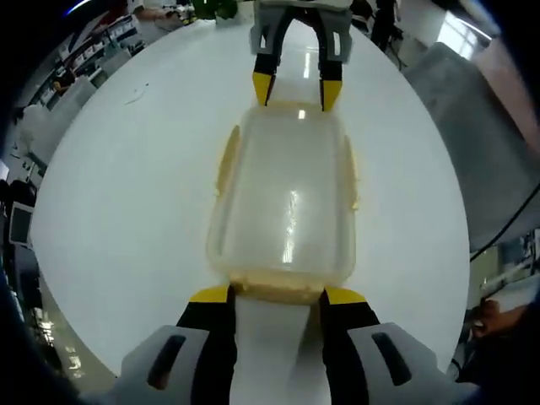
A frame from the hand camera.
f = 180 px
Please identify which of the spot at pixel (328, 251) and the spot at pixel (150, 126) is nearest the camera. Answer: the spot at pixel (328, 251)
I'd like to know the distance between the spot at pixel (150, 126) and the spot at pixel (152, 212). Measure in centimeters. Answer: 14.4 cm
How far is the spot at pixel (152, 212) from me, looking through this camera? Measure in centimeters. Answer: 14.7 cm
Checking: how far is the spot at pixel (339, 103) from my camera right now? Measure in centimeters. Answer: 20.1 cm
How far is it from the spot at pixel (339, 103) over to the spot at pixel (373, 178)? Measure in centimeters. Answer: 11.7 cm
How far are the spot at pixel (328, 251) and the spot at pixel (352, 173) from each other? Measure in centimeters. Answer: 7.8 cm
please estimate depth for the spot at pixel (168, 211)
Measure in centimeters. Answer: 14.7 cm
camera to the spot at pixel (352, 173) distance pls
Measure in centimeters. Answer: 15.9 cm
